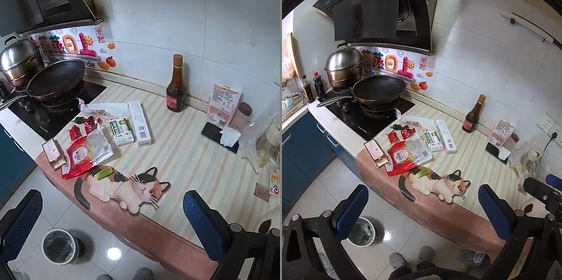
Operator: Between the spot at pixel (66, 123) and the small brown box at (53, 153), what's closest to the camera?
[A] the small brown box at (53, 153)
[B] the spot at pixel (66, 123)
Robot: [A] the small brown box at (53, 153)
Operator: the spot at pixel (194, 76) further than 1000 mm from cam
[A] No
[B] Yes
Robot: [A] No
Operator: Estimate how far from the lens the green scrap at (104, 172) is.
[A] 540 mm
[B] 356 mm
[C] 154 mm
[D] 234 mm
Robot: [A] 540 mm
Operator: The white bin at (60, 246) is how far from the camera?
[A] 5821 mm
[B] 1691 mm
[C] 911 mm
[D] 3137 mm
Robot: [C] 911 mm
